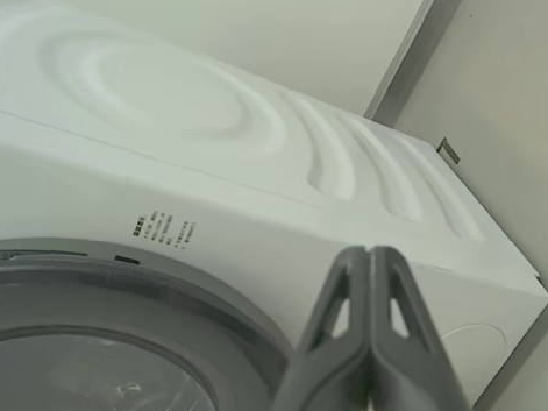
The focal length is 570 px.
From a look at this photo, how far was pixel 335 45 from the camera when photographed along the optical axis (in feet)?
3.394

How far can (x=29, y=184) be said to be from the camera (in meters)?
0.454

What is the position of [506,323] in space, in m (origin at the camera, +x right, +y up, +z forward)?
(0.239, -0.121, 0.563)

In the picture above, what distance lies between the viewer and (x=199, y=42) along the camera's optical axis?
100.7 cm

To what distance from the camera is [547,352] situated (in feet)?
1.954

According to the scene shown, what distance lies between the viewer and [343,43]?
1034 millimetres

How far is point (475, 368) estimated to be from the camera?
1.912ft

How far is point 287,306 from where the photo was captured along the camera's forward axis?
0.519 metres

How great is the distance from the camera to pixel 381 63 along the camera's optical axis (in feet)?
3.455

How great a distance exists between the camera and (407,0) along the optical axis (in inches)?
39.82

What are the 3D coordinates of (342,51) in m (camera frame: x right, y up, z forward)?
(0.121, 0.272, 1.039)
